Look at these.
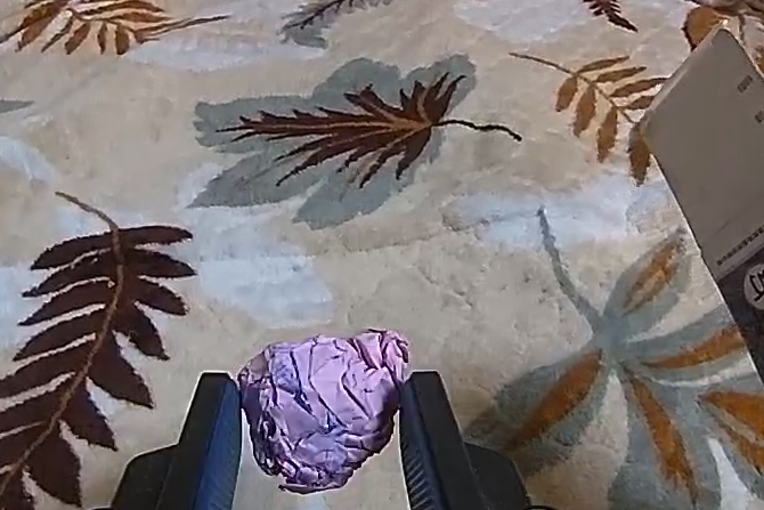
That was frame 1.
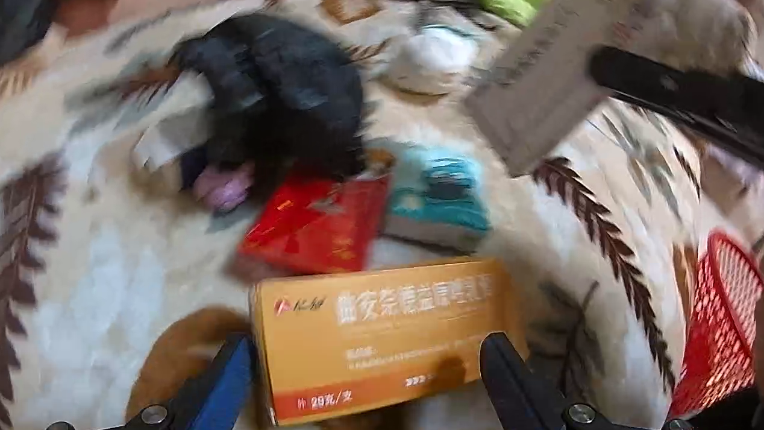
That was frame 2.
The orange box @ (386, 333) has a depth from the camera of 12 centimetres.
